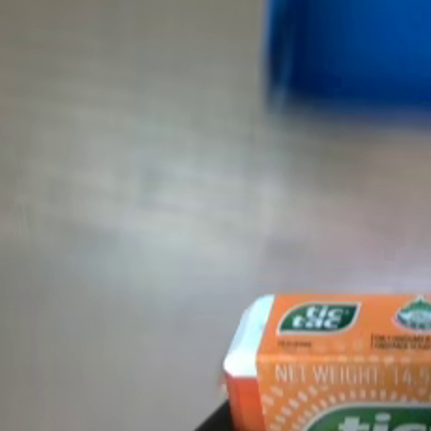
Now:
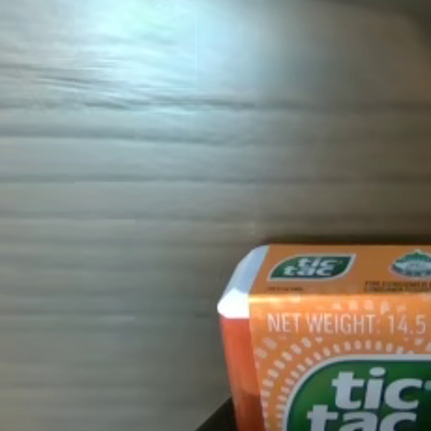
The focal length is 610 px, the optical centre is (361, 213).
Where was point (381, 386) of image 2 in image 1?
moved
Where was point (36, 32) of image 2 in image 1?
[313, 255]
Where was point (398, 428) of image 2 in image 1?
moved
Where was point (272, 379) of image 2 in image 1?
moved
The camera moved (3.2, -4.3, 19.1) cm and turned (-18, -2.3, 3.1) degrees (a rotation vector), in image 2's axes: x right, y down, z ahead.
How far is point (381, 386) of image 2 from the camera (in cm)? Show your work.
In image 1: it moved, so can't triangulate
Depth by eye: about 7.6 cm
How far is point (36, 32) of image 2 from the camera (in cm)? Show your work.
In image 1: (313, 255)
Lens distortion: small
Without the rotation = (313, 255) rotated by (18, 2.3, -3.1) degrees = (334, 62)
Parallax in x = 334 - 36 = 298 px
Pixels from centre = 334 - 361 = -27 px
Depth = (focal length * move right - pixels from centre * move ahead) / parallax = (610 * 3.2 - (-27) * 19.1) / 298 = (1952 - (-515.7)) / 298 = 2467.7 / 298 = 8.3 cm
